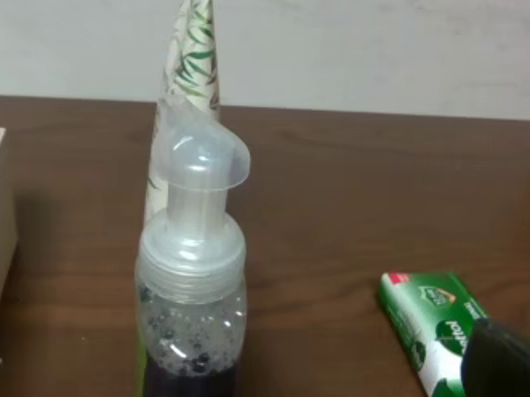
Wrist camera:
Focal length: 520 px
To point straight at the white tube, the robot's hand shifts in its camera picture up.
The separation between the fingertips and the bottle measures 9.5 cm.
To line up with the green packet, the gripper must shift right.
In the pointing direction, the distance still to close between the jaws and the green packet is 16.4 cm.
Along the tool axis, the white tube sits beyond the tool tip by 18.3 cm.
